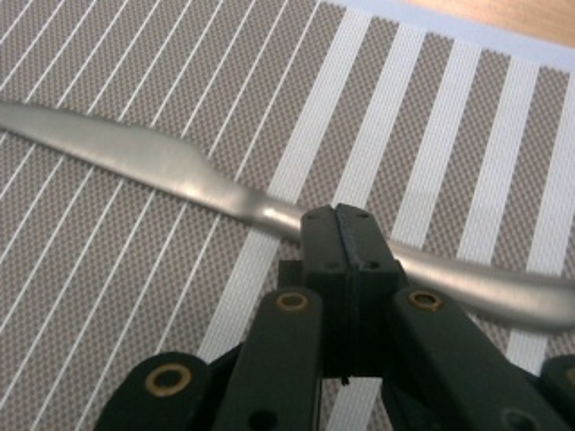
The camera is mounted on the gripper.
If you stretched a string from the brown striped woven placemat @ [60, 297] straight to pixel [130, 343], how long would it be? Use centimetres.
Around 2.9 cm, point to point.
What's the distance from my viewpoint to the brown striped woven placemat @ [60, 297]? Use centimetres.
I'd say 13.0 cm.
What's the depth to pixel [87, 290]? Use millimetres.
Depth: 130 mm.
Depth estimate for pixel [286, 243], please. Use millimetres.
About 132 mm from the camera.
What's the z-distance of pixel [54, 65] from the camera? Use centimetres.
I'd estimate 15.6 cm.
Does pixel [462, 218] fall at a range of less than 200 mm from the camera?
yes
